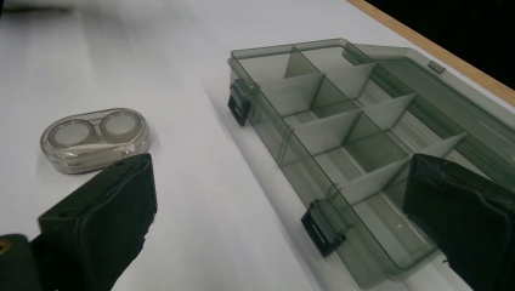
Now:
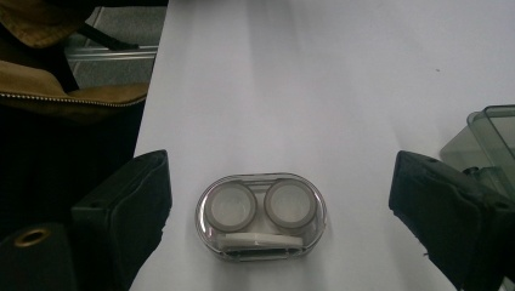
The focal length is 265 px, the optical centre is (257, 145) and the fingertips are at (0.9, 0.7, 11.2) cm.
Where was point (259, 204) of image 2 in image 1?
[95, 128]
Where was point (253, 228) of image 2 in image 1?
[90, 142]
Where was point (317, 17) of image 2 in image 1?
[145, 28]
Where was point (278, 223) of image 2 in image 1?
[111, 135]
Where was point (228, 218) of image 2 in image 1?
[69, 140]
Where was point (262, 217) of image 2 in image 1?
[99, 136]
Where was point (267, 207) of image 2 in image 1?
[102, 129]
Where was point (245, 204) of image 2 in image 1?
[84, 130]
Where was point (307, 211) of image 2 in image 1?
[134, 126]
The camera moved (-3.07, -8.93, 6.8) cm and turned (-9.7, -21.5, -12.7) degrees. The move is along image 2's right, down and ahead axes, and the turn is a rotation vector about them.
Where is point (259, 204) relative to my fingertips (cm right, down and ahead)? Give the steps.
Match in image 1: (95, 128)
Lens distortion: small
With the camera's turn undone = (95, 128) rotated by (9.7, 21.5, 12.7) degrees = (218, 66)
Disparity in y = 66 - 204 = -138 px
Pixels from centre = 66 - 145 = -79 px
Depth = (focal length · move down - pixels from centre · move ahead) / disparity = (265 · (-8.93) - (-79) · 6.8) / (-138) = (-2366.45 - (-537.2)) / (-138) = -1829.25 / (-138) = 13.3 cm
Right of the camera = (x - centre x) · depth / focal length = (259 - 257) · 13.3 / 265 = 0.1 cm
Down from the camera = (y - centre y) · depth / focal length = (204 - 145) · 13.3 / 265 = 3.0 cm
From the fingertips = (right, down, depth) - fingertips = (0.1, 3.0, 13.3) - (0.9, 0.7, 11.2) = (-0.8, 2.3, 2.1) cm
Between the fingers? no
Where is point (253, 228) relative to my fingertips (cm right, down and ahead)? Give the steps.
Match in image 1: (90, 142)
Lens distortion: small
With the camera's turn undone = (90, 142) rotated by (9.7, 21.5, 12.7) degrees = (213, 78)
Disparity in y = 78 - 228 = -150 px
Pixels from centre = 78 - 145 = -67 px
Depth = (focal length · move down - pixels from centre · move ahead) / disparity = (265 · (-8.93) - (-67) · 6.8) / (-150) = (-2366.45 - (-455.6)) / (-150) = -1910.85 / (-150) = 12.7 cm
Right of the camera = (x - centre x) · depth / focal length = (253 - 257) · 12.7 / 265 = -0.2 cm
Down from the camera = (y - centre y) · depth / focal length = (228 - 145) · 12.7 / 265 = 4.0 cm
From the fingertips = (right, down, depth) - fingertips = (-0.2, 4.0, 12.7) - (0.9, 0.7, 11.2) = (-1.1, 3.3, 1.5) cm
Between the fingers? no
